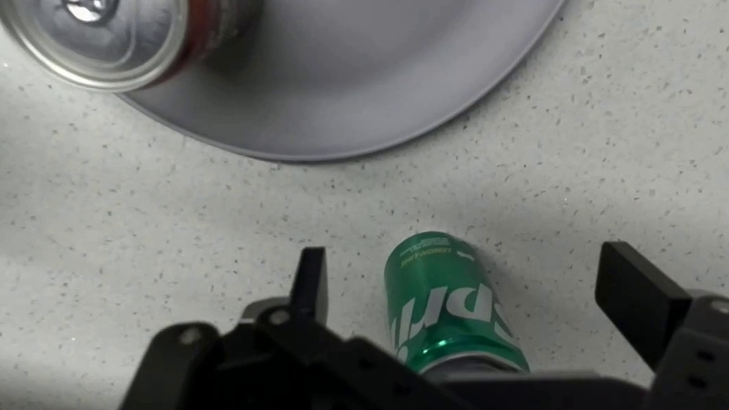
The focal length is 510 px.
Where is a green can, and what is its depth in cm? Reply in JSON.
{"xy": [447, 325], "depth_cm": 21.3}
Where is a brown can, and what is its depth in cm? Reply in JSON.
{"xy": [115, 22], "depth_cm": 14.1}
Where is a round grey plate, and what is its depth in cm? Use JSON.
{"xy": [382, 43], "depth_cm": 24.8}
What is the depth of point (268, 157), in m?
0.259
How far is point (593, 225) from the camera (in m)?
0.294
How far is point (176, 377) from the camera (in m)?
0.096
